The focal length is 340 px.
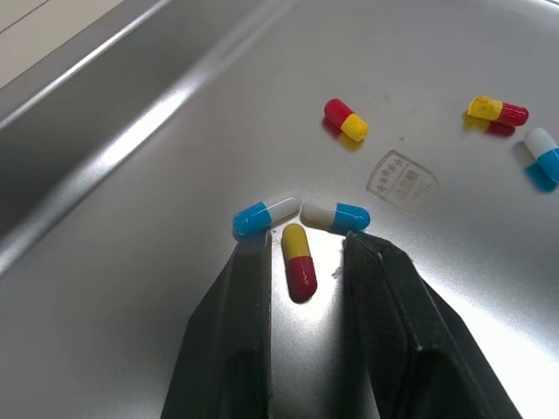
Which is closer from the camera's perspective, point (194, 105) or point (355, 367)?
point (355, 367)

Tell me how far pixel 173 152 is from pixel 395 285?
0.278 ft

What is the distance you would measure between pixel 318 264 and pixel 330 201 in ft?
0.071

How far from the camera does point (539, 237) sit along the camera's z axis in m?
0.108

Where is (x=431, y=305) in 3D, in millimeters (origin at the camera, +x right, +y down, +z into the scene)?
(27, 18, 63)

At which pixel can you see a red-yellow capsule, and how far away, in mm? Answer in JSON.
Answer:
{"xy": [298, 261], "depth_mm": 98}

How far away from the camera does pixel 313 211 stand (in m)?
0.106

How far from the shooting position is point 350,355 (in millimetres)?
91

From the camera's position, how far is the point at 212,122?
123 mm

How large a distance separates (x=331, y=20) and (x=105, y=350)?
0.150 meters

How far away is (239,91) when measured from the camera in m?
0.130

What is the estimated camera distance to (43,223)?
0.105 metres

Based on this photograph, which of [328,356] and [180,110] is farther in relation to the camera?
[180,110]

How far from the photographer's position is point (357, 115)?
5.02 inches

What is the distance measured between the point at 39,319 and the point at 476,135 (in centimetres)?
15.2

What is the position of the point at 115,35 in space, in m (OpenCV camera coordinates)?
(-0.062, -0.064, 0.126)

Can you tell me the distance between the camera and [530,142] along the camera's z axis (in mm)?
120

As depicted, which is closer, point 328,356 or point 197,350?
point 197,350
